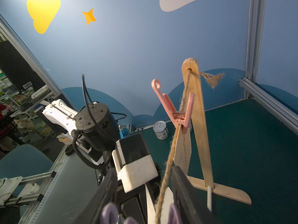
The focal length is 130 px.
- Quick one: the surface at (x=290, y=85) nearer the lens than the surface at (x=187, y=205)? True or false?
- false
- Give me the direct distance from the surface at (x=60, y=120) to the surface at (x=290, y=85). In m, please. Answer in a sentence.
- Measured point to point, the surface at (x=60, y=120) and the surface at (x=290, y=85) are 0.796 meters apart.
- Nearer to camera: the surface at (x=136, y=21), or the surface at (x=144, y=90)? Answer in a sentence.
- Of the surface at (x=144, y=90) and the surface at (x=136, y=21), the one nearer the lens is the surface at (x=136, y=21).
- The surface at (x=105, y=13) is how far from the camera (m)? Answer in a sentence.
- Relative to the camera, the surface at (x=105, y=13) sits at a depth of 0.501 meters.
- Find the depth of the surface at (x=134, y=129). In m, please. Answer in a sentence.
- The camera is separated from the surface at (x=134, y=129) by 0.870 meters.
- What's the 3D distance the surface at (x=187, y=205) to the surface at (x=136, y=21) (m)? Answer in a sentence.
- Measured in 3D, the distance from the surface at (x=187, y=205) to the surface at (x=136, y=21) is 0.615 meters.
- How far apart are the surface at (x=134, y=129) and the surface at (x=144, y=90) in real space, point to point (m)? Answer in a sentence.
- The surface at (x=134, y=129) and the surface at (x=144, y=90) sit about 0.285 meters from each other.
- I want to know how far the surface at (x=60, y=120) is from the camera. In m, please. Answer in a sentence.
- The distance from the camera to the surface at (x=60, y=120) comes out to 0.333 meters.
